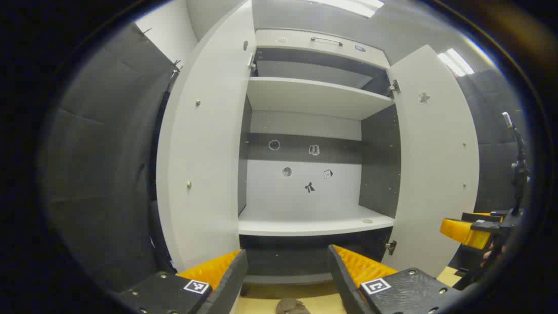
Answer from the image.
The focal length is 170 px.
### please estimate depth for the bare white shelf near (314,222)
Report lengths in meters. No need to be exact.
0.40 meters or so.

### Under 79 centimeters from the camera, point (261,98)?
Yes

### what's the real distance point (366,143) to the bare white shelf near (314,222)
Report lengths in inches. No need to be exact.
roughly 17 inches

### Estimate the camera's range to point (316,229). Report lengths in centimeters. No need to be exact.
35 centimeters from the camera.

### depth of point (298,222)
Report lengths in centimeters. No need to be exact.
41 centimeters, roughly.

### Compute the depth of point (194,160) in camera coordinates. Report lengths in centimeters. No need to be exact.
Roughly 16 centimeters from the viewpoint.

